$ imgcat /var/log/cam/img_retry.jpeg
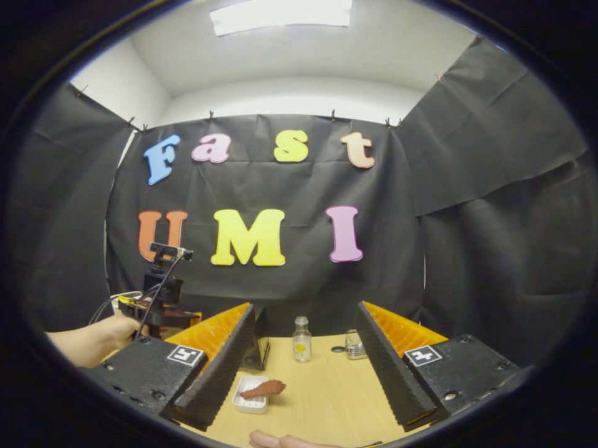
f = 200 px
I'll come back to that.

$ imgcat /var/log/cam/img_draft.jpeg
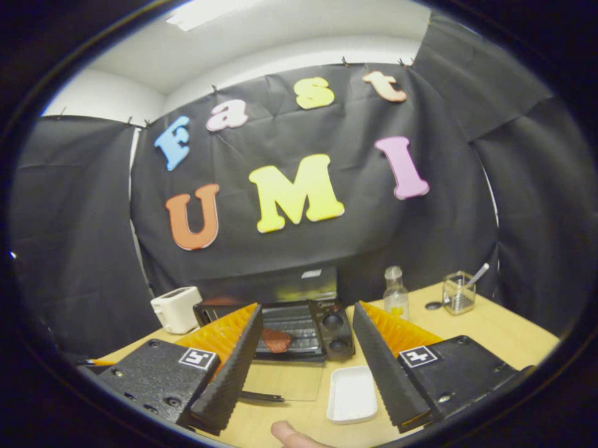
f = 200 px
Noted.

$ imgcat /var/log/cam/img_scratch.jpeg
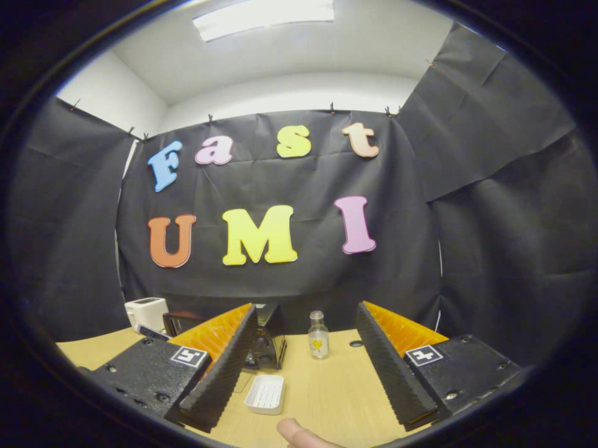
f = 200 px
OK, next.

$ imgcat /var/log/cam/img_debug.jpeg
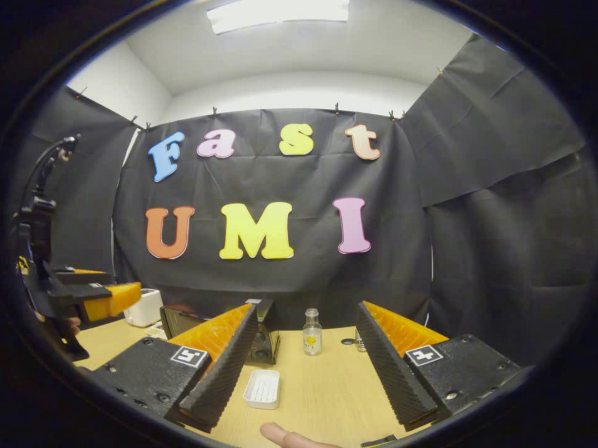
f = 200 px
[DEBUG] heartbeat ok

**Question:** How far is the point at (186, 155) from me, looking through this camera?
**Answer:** Approx. 0.977 meters

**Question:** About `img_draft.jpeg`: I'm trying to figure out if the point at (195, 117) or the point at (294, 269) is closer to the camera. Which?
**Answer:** The point at (294, 269)

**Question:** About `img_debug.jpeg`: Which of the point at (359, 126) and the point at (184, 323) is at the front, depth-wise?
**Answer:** The point at (184, 323)

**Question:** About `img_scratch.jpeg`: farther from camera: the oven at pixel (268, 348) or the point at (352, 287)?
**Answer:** The point at (352, 287)

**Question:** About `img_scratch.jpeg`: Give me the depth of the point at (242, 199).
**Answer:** Approx. 0.981 meters

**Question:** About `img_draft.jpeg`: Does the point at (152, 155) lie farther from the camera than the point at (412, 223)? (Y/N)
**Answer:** Y

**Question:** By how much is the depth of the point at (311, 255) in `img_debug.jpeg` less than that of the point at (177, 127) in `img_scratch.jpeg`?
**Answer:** 0.209 meters

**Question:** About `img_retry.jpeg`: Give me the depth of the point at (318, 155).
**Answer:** Approx. 1.060 meters

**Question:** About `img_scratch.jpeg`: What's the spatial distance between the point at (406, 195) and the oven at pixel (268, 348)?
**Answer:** Approx. 0.973 meters

